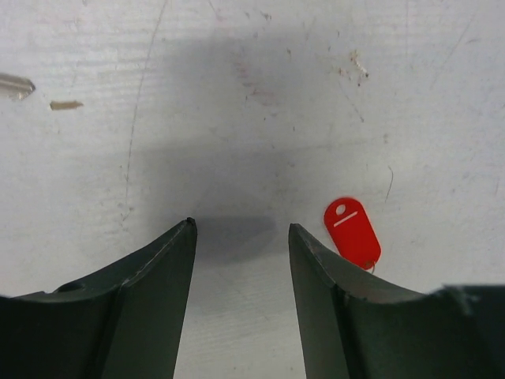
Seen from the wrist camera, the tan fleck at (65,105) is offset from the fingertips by 2.9 in left.
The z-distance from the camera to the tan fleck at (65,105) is 5.0 in.
